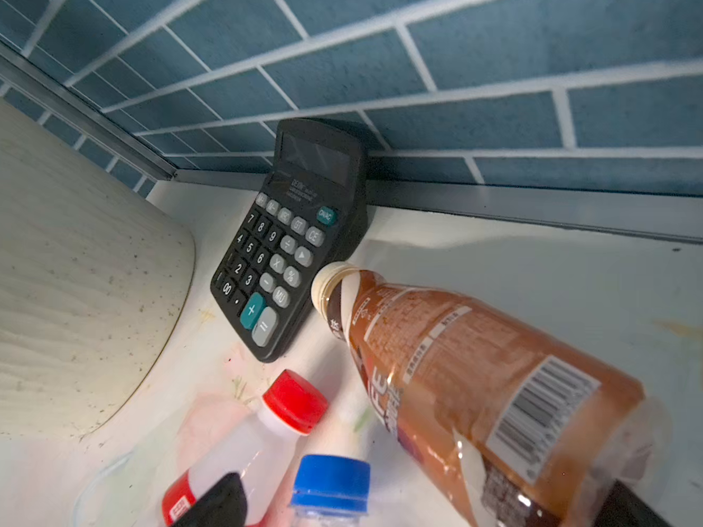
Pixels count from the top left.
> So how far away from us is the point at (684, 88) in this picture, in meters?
Somewhere near 0.115 m.
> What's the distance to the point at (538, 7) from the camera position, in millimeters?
123 mm.
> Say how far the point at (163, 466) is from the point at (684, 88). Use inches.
Close to 13.8 in.
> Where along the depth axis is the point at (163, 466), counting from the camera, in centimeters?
Approximately 26.8 cm.
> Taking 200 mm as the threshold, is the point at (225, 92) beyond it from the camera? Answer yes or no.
yes
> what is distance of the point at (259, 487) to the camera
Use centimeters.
It's about 17.2 cm away.
